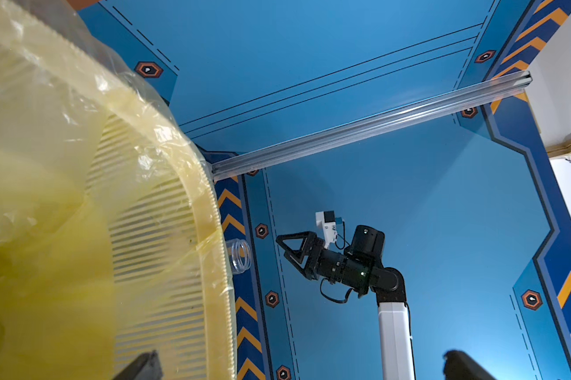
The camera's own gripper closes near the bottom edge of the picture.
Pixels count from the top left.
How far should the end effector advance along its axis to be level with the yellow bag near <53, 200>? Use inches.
5.6

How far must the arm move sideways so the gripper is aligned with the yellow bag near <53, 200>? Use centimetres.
left: 19.4

